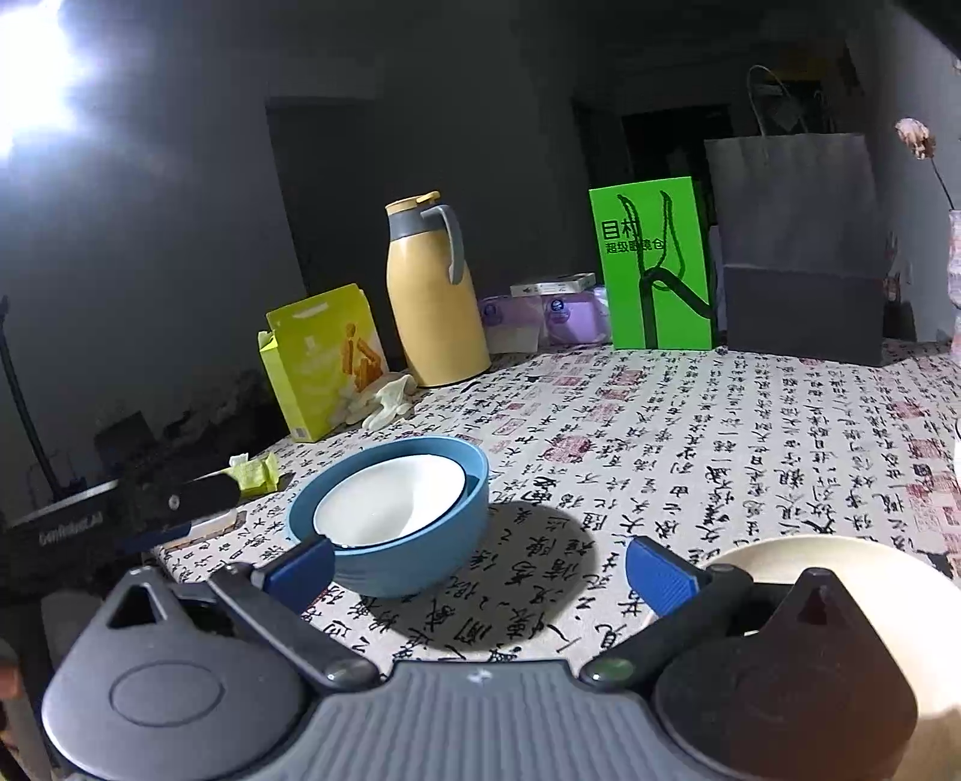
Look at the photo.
> Would a person carrying the green paper bag at (x=648, y=226) over to the yellow jug have to move it toward the right or the left side of the photo?
[A] right [B] left
B
> From this view, does the yellow jug appear wider than 3 in?
[A] No [B] Yes
B
